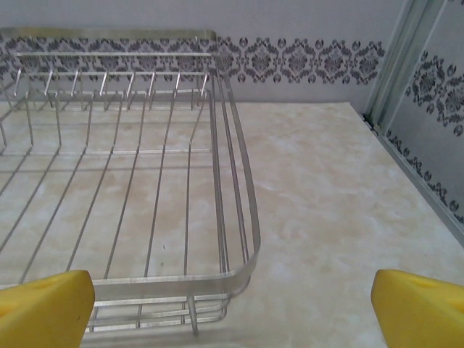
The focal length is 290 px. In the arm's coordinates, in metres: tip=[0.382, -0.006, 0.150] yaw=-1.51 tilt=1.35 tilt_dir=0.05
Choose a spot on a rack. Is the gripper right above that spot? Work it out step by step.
Rack: pixel (126, 172)
Spot straight below the gripper: below the picture
Offset right in the picture ≈ -0.123 m
Offset up in the picture ≈ 0.222 m
Picture right, in the arm's axes = (cos(yaw), sin(yaw)) = (cos(-1.51), sin(-1.51)) = (0.061, -0.998)
Picture up, in the arm's axes = (-sin(yaw), cos(yaw)) = (0.998, 0.061)
Move = offset right × picture right + offset up × picture up = -0.123 × (0.061, -0.998) + 0.222 × (0.998, 0.061) = (0.214, 0.136) m
Target = tip + move = (0.382, -0.006) + (0.214, 0.136) = (0.596, 0.130) m
Length of the move = √(0.214² + 0.136²) = 0.254 m
Lined up (within 0.02 m)? 0.254 ≥ 0.02, so no
